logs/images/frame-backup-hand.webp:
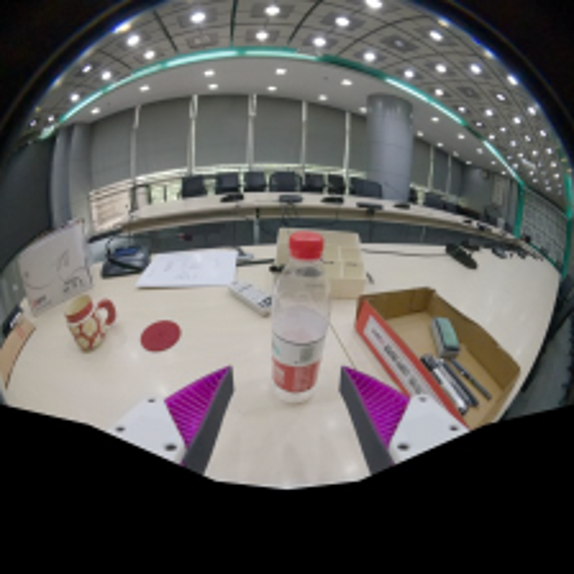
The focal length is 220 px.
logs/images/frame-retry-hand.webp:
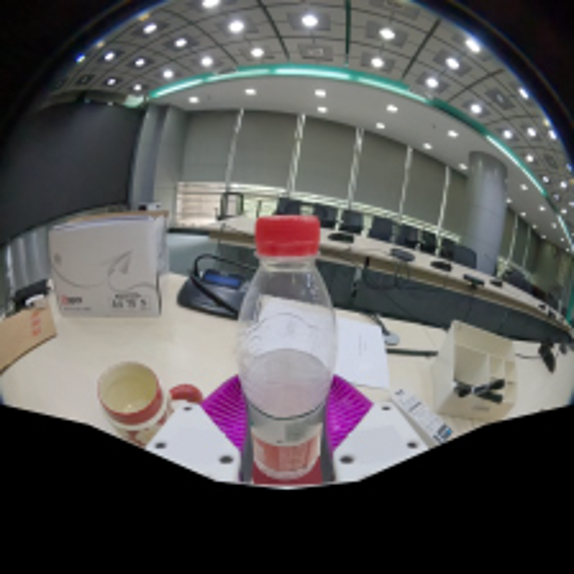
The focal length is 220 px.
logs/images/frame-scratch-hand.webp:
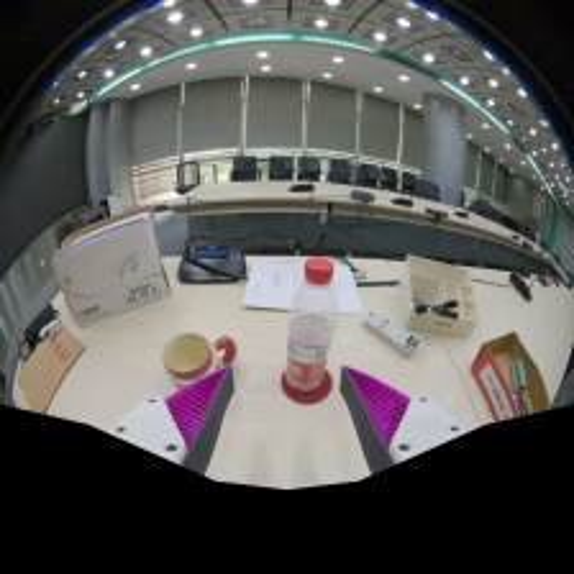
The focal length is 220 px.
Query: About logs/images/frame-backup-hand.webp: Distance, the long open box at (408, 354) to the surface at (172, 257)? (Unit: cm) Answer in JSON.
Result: {"result_cm": 72}
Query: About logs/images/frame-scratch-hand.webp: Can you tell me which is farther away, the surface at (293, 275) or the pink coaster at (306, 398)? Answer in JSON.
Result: {"result": "surface at (293, 275)"}
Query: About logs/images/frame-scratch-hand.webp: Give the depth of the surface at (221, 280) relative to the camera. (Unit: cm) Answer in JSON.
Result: {"result_cm": 60}
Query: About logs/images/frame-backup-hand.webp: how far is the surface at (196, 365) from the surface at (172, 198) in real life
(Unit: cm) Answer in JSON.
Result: {"result_cm": 498}
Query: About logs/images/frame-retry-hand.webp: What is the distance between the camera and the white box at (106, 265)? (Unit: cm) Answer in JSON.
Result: {"result_cm": 35}
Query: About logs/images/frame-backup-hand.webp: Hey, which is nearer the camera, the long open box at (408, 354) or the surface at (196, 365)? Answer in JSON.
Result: {"result": "long open box at (408, 354)"}
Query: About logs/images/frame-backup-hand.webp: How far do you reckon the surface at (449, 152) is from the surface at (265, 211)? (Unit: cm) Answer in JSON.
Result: {"result_cm": 822}
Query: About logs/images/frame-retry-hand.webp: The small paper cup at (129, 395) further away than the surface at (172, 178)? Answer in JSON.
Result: {"result": false}
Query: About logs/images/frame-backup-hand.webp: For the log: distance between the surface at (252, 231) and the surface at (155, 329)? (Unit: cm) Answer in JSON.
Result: {"result_cm": 182}
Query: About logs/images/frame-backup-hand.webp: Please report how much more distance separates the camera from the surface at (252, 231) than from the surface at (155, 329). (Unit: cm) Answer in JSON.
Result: {"result_cm": 171}
